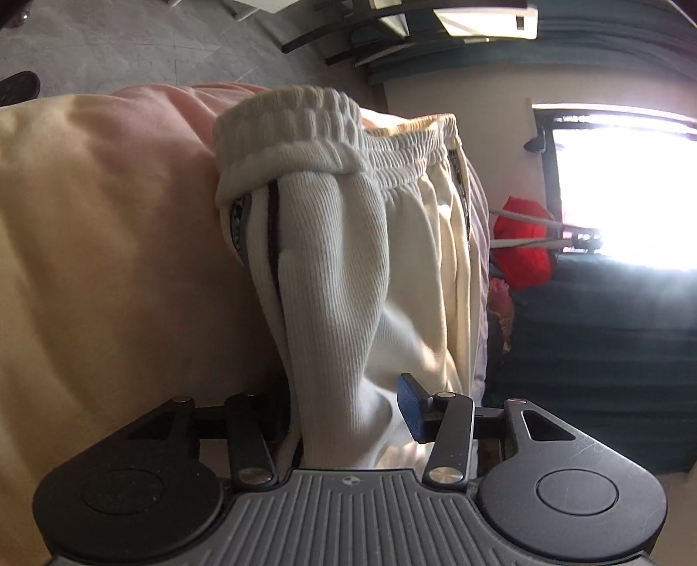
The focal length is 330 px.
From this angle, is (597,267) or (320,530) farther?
(597,267)

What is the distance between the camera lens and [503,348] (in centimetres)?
129.1

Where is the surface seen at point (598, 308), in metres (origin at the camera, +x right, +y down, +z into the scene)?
(1.301, 0.033, 1.370)

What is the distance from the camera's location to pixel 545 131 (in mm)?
1343

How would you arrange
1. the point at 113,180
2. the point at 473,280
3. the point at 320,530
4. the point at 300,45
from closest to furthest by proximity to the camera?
the point at 320,530 → the point at 113,180 → the point at 473,280 → the point at 300,45

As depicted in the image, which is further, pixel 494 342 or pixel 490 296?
pixel 490 296

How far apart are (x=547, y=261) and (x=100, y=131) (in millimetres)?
1494

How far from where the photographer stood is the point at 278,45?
0.964m

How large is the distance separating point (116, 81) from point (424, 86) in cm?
152.6

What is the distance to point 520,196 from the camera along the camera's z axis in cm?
148.3

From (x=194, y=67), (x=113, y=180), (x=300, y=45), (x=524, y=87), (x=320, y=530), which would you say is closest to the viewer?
(x=320, y=530)

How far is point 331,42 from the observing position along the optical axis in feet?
4.061

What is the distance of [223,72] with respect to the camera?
0.786 m

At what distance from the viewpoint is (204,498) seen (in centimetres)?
5.0

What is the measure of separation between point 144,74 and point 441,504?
3.263ft

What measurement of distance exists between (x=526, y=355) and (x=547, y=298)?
38.9 cm

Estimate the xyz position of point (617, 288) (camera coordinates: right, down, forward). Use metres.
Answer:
(1.372, -0.069, 1.284)

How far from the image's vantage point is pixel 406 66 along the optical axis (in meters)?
1.418

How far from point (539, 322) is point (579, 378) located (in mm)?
465

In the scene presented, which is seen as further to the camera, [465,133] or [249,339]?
[465,133]

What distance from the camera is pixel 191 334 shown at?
117 millimetres

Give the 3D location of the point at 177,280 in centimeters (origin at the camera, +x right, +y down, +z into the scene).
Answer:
(-6.8, -0.9, 11.4)

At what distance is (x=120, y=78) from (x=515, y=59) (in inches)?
66.19
